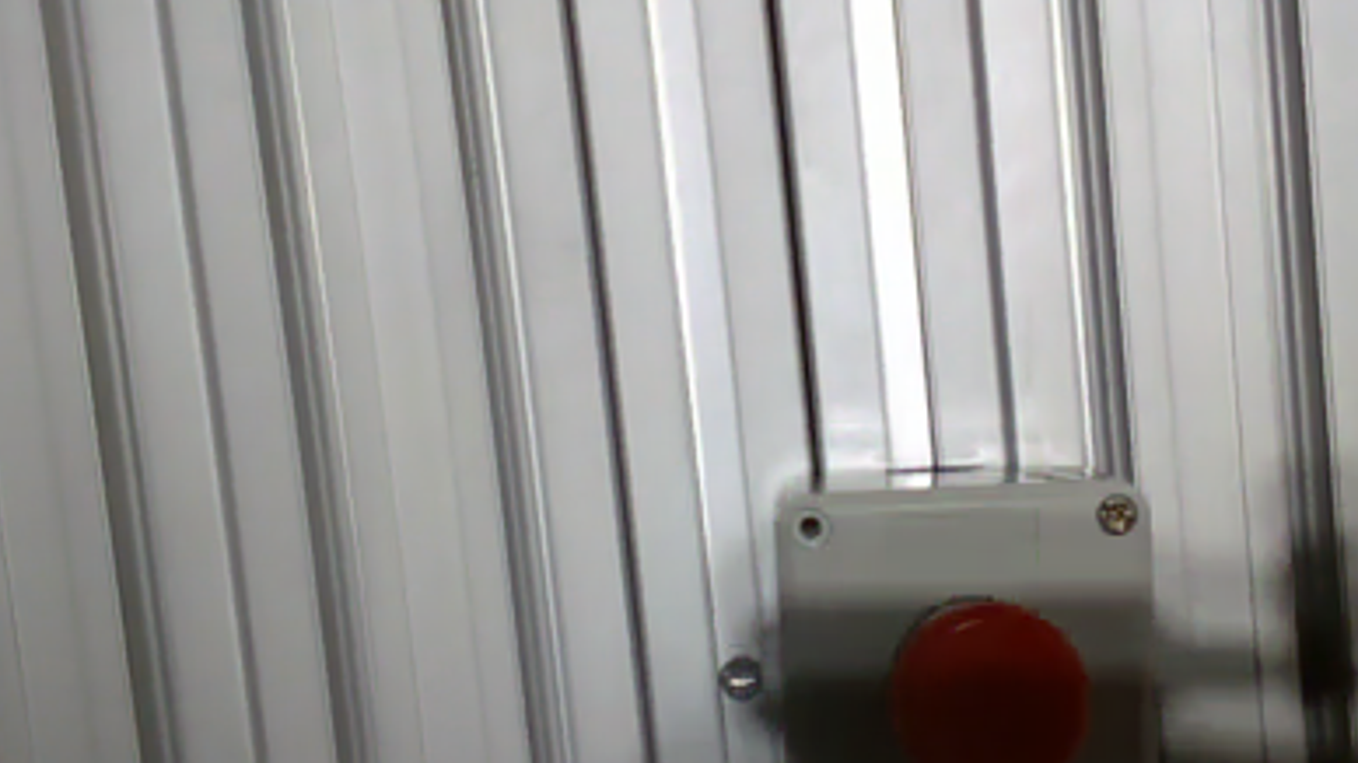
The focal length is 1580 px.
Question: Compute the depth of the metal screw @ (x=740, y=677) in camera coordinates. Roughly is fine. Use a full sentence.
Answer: Measured from the camera, the metal screw @ (x=740, y=677) is 0.37m away.

